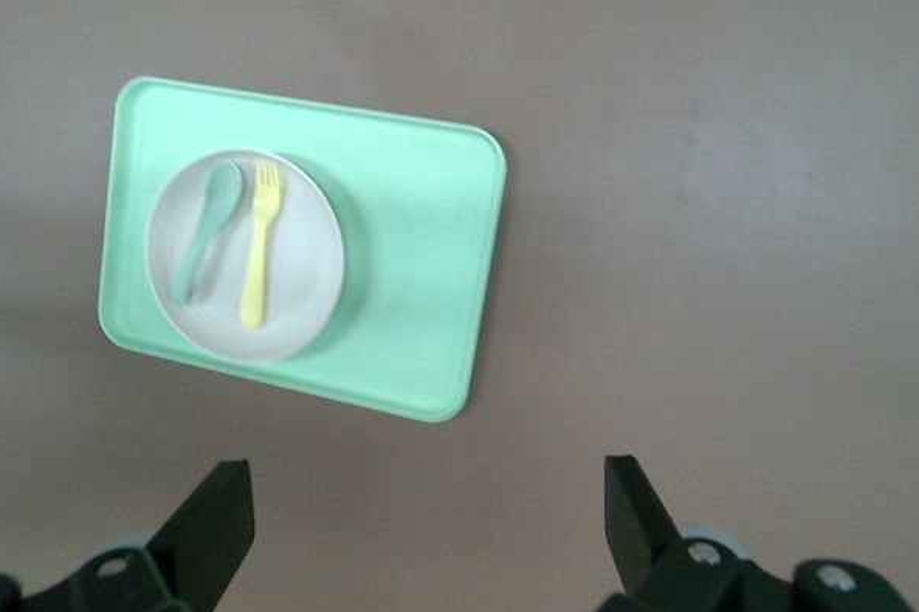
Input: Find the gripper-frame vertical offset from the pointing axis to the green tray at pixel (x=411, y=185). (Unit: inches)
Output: Up: 2.9 inches.
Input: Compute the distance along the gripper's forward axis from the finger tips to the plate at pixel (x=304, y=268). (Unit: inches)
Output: 15.8 inches.
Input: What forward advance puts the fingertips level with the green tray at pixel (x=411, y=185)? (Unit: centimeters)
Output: 38.4 centimeters.
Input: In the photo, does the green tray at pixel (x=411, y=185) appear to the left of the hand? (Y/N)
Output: Y.
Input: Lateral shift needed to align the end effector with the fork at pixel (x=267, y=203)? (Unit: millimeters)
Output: Left: 173 millimeters.
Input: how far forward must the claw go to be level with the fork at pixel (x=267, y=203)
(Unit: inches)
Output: 16.0 inches.
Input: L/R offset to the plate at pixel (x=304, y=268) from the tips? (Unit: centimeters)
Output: Left: 13.9 centimeters.
